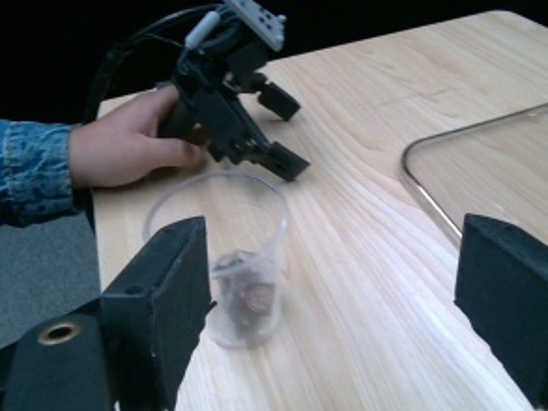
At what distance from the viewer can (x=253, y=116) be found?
43.1 centimetres

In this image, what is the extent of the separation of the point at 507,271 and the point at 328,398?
17.1 cm

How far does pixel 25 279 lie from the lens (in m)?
1.13

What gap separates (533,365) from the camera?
71 mm

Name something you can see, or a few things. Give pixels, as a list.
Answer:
- cup (244,260)

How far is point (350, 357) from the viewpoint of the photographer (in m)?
0.24

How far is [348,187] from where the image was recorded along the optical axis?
34.2 cm

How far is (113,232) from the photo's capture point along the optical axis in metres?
0.33

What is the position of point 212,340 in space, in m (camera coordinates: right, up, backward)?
(-0.038, -0.084, -0.252)

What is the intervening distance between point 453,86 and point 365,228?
0.24 metres

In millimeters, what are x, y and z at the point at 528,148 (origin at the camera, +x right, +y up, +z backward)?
(232, 52, -357)

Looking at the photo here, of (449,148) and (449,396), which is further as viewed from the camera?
(449,148)

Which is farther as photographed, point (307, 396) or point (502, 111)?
point (502, 111)

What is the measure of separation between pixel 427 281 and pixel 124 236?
22.7 cm

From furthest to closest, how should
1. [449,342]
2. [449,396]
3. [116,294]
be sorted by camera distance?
[449,342] → [449,396] → [116,294]

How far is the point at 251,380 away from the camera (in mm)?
233

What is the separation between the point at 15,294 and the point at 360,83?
3.513ft

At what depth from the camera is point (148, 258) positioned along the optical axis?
80 millimetres
